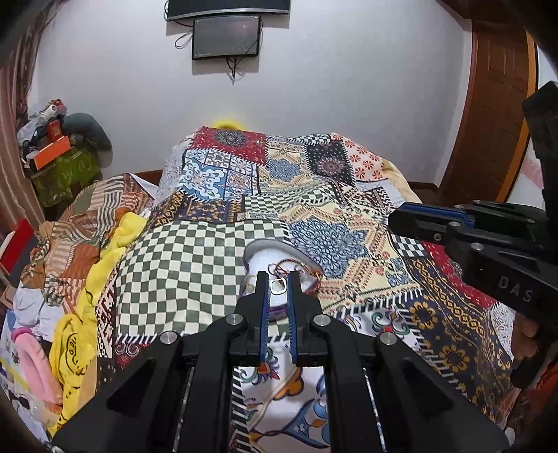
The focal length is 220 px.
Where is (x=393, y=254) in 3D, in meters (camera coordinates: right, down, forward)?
(0.170, 0.046, 0.288)

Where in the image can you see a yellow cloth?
(70, 335)

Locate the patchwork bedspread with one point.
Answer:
[349, 223]

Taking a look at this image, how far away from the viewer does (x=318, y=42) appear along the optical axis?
0.976m

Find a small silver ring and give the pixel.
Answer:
[278,286]

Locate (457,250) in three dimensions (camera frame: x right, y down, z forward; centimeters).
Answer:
(8.6, 1.2, 7.7)

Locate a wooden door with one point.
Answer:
(495,105)

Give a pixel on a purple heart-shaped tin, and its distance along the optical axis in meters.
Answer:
(264, 247), 0.284 meters

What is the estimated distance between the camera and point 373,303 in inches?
8.52

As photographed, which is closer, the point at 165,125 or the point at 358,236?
the point at 358,236

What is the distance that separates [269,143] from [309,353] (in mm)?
706

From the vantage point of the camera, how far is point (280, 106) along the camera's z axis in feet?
4.086

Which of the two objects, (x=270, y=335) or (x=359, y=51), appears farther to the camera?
(x=359, y=51)

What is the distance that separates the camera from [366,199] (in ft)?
1.589

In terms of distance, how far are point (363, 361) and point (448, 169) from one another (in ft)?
7.553

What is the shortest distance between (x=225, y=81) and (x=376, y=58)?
1056 mm

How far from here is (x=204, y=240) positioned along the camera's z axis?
0.962 ft

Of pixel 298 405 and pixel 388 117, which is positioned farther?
pixel 388 117

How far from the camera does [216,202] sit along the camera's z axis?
1.410 ft

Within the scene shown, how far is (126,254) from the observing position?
0.271m

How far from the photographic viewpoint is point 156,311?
0.685ft

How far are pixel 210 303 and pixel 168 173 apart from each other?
43.3 cm
